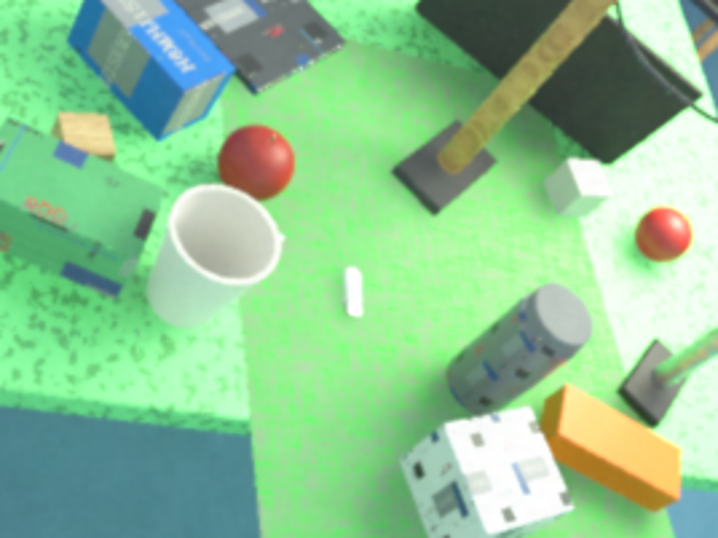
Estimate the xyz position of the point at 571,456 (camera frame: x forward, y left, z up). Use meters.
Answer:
(0.971, -0.196, -0.172)

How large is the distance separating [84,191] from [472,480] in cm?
37.5

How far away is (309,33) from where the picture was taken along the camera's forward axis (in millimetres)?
1115

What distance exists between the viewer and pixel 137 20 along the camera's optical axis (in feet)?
3.022

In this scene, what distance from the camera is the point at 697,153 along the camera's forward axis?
4.508ft

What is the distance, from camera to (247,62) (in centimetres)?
104.9

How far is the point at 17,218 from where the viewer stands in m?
0.794

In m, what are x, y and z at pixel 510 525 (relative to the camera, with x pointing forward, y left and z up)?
(0.826, -0.118, -0.200)

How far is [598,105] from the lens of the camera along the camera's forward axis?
1185 millimetres

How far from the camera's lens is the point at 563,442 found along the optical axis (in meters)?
0.959

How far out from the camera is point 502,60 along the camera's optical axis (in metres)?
1.219

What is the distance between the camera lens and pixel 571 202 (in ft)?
3.769

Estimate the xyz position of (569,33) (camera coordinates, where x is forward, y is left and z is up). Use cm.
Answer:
(93.9, -18.9, 21.2)
